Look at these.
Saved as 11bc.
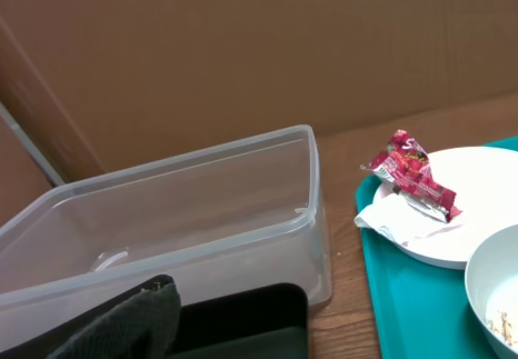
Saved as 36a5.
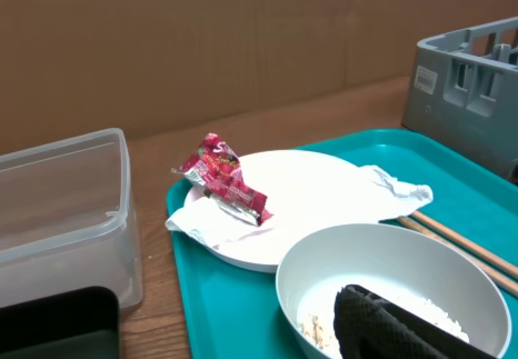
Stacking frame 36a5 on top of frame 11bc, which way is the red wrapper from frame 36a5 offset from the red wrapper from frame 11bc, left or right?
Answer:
Left.
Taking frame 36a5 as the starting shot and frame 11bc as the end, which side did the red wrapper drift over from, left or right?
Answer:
Left.
